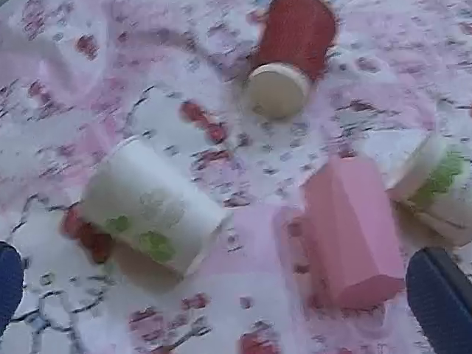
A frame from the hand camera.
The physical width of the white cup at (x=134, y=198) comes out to 6 centimeters.
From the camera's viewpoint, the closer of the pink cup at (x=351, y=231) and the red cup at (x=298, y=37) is the pink cup.
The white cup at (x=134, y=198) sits 28 centimeters from the camera.
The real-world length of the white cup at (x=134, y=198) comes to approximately 9 centimeters.
